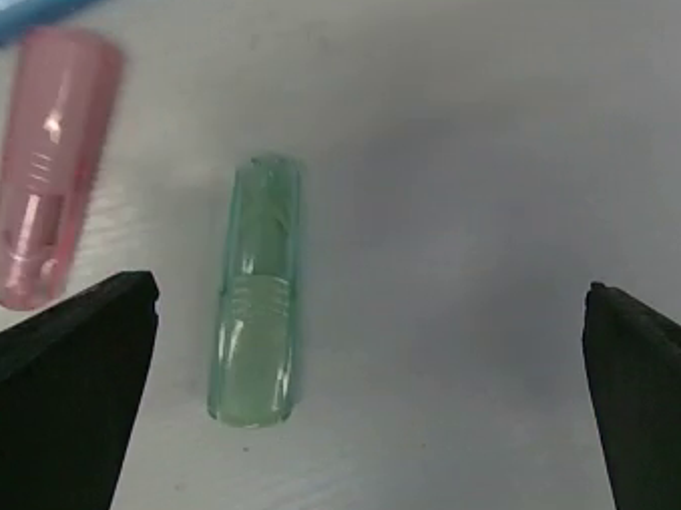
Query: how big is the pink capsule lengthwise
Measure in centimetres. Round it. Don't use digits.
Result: nine centimetres
